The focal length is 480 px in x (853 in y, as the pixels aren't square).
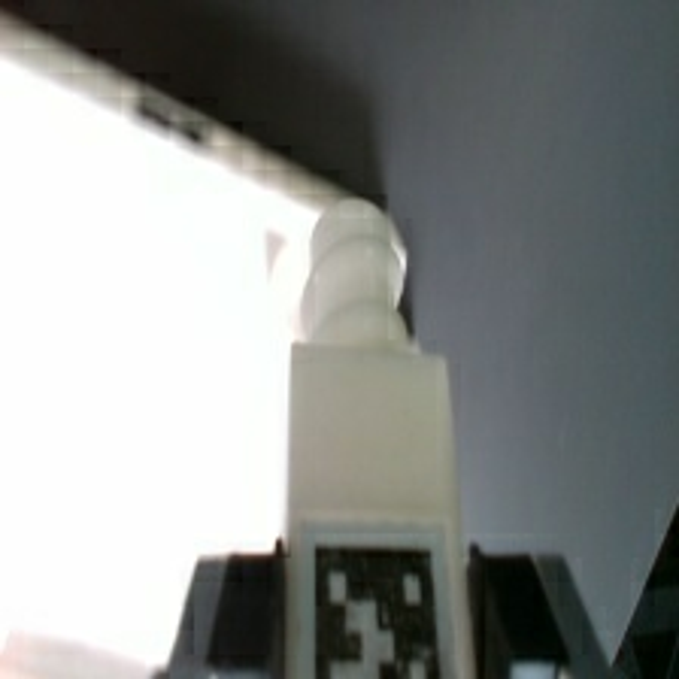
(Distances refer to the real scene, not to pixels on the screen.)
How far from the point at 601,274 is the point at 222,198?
16.0 centimetres

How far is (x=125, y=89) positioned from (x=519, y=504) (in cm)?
19.5

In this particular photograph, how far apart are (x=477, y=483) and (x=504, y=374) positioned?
0.03 metres

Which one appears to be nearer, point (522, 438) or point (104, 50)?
point (104, 50)

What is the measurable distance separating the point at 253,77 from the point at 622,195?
0.15 meters

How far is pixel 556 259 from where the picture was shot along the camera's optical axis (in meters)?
0.20

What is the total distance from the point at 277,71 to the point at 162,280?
6.1cm

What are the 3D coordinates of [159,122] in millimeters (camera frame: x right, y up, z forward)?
(-62, 40, 161)

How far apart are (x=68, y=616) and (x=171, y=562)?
46 millimetres

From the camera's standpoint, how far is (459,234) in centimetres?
19.6

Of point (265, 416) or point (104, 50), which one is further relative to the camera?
point (265, 416)

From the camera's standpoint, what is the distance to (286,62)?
0.17 metres

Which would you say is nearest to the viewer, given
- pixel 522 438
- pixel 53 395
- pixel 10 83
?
pixel 10 83

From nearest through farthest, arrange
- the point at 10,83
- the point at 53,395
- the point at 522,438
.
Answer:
1. the point at 10,83
2. the point at 53,395
3. the point at 522,438

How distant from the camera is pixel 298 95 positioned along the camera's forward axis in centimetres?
17.6

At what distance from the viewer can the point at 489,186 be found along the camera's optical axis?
0.19 metres

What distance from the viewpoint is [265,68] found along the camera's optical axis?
172 mm

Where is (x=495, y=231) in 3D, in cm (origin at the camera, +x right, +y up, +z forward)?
(6.2, 2.4, 19.7)

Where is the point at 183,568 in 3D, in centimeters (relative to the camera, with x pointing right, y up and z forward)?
(-7.0, -5.8, 21.0)

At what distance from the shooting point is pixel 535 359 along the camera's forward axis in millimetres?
214

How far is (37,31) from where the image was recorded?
15.9cm

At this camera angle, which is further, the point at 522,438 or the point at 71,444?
the point at 522,438

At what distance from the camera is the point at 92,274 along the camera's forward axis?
6.88 inches
